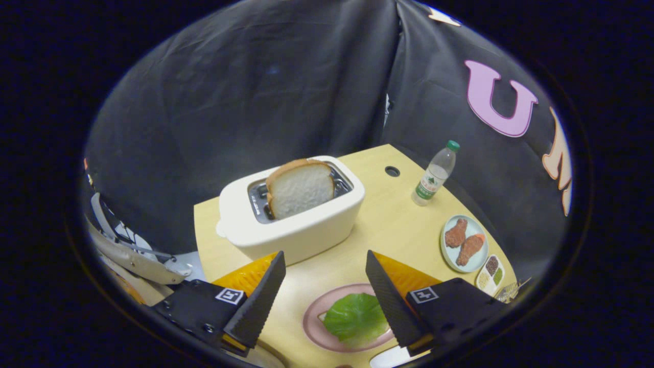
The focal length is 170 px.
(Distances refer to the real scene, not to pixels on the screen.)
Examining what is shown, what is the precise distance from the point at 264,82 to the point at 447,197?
771 mm

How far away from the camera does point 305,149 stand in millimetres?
699

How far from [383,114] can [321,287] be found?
791mm

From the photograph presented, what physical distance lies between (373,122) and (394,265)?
766 millimetres

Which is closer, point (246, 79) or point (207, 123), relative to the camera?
point (246, 79)

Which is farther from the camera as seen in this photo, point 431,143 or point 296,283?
point 431,143

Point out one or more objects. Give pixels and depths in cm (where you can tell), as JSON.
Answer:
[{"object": "white toaster", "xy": [300, 235], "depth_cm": 20.6}, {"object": "yellow table", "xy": [393, 220], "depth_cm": 40.8}, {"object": "pink plate", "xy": [312, 318]}, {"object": "water bottle", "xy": [435, 175]}, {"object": "pale blue plate", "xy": [449, 255], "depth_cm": 32.4}, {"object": "leafy greens", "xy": [356, 318]}]

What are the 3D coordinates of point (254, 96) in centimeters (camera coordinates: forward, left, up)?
(44.1, 26.3, 36.9)

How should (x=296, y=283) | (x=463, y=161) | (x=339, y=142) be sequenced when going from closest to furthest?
1. (x=296, y=283)
2. (x=463, y=161)
3. (x=339, y=142)

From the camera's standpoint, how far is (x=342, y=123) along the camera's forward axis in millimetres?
683

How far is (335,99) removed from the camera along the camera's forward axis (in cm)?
58.0

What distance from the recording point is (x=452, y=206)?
454 mm

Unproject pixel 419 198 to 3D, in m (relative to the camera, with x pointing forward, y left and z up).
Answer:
(0.431, -0.249, -0.026)

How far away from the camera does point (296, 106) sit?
1.772 feet

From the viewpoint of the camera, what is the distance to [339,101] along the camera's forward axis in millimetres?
591

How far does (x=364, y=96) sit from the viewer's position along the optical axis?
0.59 m

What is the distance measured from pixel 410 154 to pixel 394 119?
0.19 metres

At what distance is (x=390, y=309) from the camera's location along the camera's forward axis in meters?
0.07
